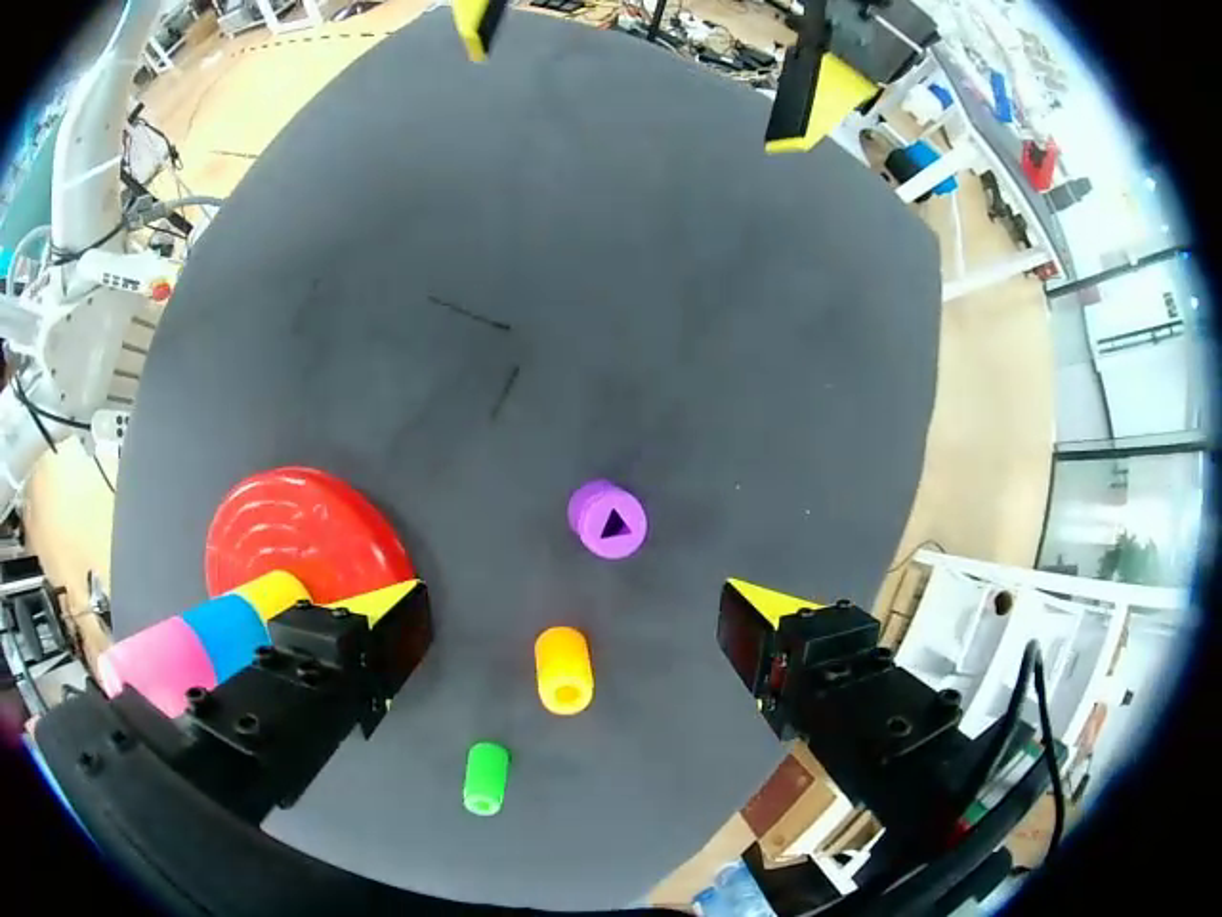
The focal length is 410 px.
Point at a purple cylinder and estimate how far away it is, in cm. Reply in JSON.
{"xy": [608, 520], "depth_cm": 18.8}
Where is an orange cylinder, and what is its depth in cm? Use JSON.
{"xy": [562, 650], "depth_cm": 20.2}
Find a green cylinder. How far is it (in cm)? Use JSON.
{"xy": [485, 759], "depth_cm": 20.3}
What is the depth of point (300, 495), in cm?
18.9
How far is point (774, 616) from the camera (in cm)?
8.0
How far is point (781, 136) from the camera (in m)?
0.084
